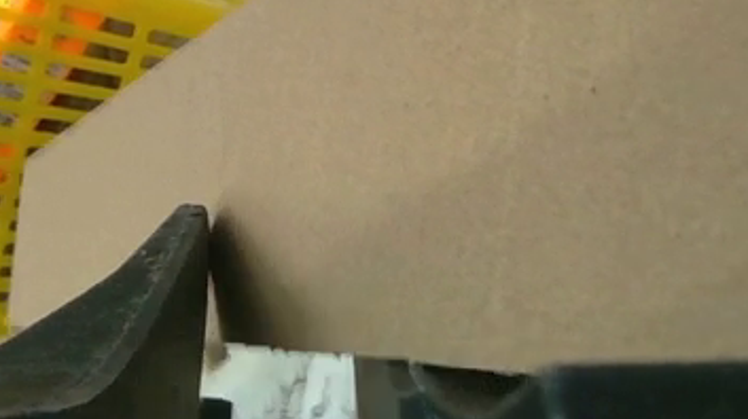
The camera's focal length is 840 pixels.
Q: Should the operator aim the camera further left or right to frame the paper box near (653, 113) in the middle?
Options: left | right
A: right
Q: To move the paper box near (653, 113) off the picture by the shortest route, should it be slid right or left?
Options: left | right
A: right
